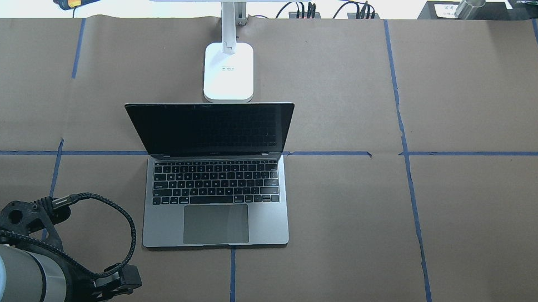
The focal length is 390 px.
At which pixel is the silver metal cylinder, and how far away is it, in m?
(465, 8), 1.077 m
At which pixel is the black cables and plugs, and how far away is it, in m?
(364, 11), 1.132 m
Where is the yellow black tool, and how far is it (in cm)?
(66, 5), 119.2 cm
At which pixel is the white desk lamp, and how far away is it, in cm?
(228, 64), 96.1 cm
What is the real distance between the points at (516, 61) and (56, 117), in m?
1.154
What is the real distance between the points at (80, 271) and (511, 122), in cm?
100.2
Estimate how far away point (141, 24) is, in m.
1.031
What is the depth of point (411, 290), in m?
0.790
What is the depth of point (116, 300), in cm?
78.0
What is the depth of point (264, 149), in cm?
89.1
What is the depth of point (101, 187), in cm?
86.2
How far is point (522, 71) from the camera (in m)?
0.983
